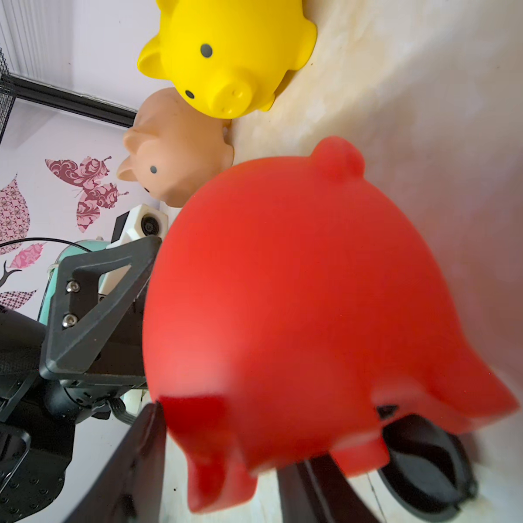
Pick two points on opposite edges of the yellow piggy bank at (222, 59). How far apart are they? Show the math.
Real size ≈ 12.2 cm
Edge pixels: (138, 59), (307, 59)
Size in pixels = 307 - 138 = 169 px
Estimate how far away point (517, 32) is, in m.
0.100
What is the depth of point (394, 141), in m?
0.139
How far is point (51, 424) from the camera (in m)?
0.250
